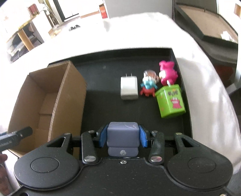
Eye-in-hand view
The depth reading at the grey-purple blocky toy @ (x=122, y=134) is 113 mm.
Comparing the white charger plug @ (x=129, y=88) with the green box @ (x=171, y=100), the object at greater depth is the white charger plug.
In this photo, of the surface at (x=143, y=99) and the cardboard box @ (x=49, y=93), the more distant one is the cardboard box @ (x=49, y=93).
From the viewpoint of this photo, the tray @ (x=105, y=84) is 259 mm away.
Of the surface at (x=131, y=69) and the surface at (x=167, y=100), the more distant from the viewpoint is the surface at (x=131, y=69).
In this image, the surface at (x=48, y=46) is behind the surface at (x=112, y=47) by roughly 152 mm.
